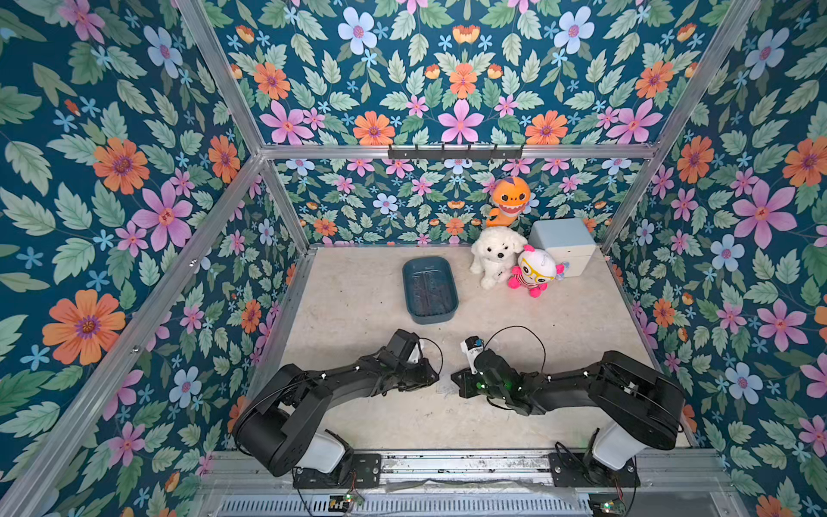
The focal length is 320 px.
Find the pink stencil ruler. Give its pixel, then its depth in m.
(425, 287), 1.094 m
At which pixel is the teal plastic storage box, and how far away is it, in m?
(430, 284), 1.119 m
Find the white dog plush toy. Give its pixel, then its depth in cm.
(495, 249), 98.1 cm
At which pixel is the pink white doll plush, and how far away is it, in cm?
(536, 268), 96.5 cm
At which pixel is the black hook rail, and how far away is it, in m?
(464, 152), 0.930 m
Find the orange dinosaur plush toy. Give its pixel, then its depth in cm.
(511, 196), 98.3 cm
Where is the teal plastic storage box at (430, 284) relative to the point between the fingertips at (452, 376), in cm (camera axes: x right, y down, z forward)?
-6.9, -25.2, 23.1
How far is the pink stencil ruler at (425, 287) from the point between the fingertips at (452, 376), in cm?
32.9
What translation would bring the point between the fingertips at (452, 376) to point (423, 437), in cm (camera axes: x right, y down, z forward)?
-7.8, 13.0, -8.1
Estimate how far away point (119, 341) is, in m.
0.546
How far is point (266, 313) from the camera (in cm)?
103.9
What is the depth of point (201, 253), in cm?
70.1
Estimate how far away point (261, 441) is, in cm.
43.6
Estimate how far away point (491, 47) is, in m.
0.756
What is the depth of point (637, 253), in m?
1.080
